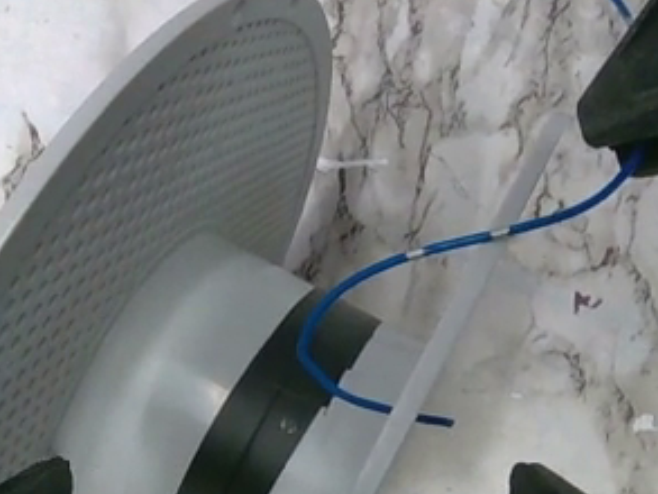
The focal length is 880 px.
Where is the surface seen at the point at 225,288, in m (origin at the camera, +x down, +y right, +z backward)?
(0.009, -0.021, -0.182)

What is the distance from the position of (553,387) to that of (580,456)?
1.03 inches

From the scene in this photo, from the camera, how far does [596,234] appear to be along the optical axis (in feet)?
0.975

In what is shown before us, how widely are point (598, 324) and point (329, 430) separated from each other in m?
0.159

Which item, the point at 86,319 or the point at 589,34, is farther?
the point at 589,34

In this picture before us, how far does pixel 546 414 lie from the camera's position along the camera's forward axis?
0.983 feet

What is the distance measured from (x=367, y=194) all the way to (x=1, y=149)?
0.456 feet

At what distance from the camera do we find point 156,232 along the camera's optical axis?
0.569 feet

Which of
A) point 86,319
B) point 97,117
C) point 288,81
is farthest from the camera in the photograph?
point 288,81

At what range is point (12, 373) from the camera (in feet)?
0.474

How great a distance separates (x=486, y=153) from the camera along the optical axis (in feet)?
0.997

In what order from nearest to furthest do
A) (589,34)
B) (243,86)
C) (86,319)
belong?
(86,319)
(243,86)
(589,34)

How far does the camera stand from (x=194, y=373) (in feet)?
0.561

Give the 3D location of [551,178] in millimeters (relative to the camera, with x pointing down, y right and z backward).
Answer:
(-22, 74, -300)

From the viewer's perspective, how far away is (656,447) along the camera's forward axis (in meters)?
0.293

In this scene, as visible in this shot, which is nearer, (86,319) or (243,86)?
(86,319)

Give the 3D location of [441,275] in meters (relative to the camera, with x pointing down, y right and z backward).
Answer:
(0.010, 0.039, -0.307)

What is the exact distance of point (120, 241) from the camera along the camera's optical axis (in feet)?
0.527

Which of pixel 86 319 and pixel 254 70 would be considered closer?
pixel 86 319

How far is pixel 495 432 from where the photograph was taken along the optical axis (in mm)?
303

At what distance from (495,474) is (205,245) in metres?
0.162

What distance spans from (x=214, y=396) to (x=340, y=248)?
148 millimetres

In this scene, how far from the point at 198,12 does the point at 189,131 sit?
0.073 ft
